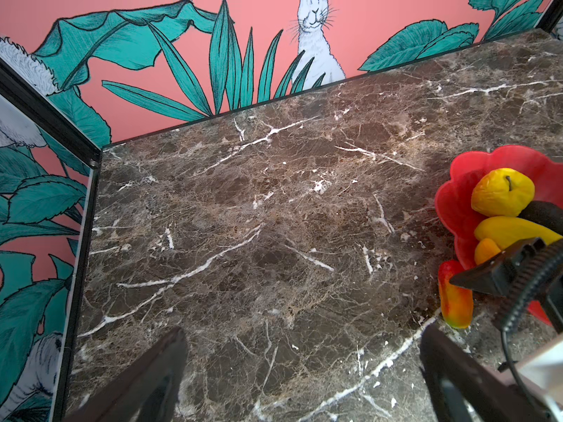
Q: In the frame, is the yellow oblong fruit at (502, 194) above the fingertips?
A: Yes.
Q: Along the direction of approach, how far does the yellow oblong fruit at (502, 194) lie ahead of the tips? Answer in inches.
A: Still 8.8 in.
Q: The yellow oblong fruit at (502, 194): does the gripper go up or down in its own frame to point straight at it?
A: Move down.
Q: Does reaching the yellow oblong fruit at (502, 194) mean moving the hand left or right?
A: Hmm, right.
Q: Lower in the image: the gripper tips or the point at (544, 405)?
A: In the image, the point at (544, 405) appears lower than the gripper tips.
